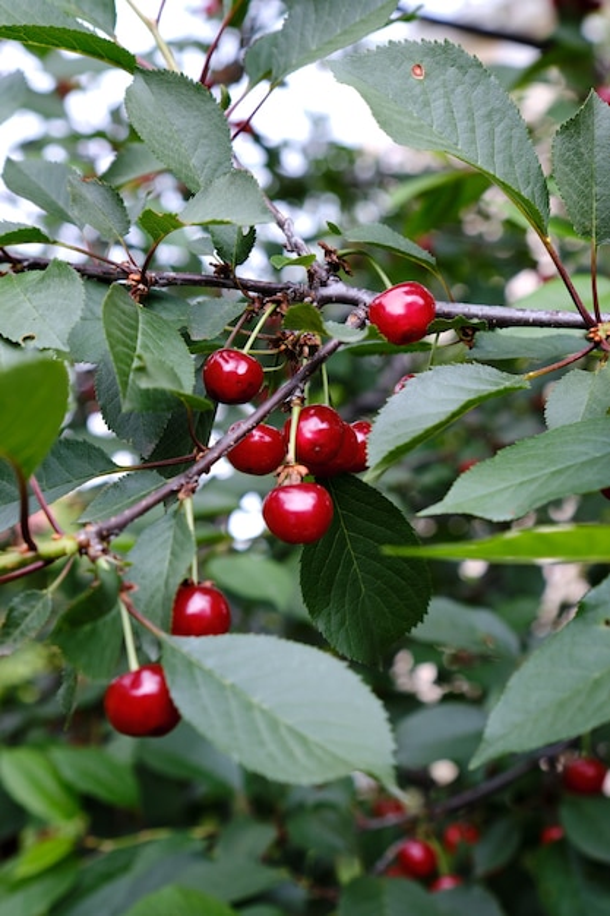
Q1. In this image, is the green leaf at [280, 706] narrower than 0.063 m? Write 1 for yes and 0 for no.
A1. 1

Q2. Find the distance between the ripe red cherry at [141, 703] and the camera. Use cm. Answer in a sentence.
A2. The ripe red cherry at [141, 703] is at a depth of 38 cm.

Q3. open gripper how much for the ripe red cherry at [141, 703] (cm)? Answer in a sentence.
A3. In reality, the ripe red cherry at [141, 703] is 2 cm wide.

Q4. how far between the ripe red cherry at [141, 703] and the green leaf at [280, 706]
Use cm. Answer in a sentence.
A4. distance from the ripe red cherry at [141, 703] to the green leaf at [280, 706] is roughly 5 cm

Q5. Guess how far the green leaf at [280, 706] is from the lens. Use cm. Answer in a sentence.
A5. The z-distance from the camera to the green leaf at [280, 706] is 35 cm.

